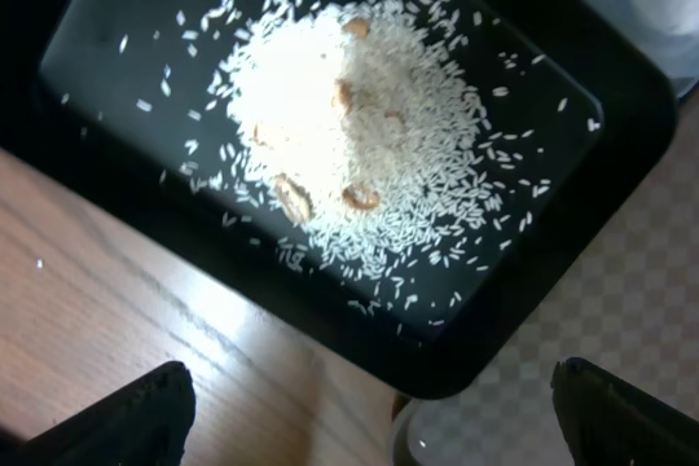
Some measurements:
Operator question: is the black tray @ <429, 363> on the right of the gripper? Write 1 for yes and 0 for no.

1

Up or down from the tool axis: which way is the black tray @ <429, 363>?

down

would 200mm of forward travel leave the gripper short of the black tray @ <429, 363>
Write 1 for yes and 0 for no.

0

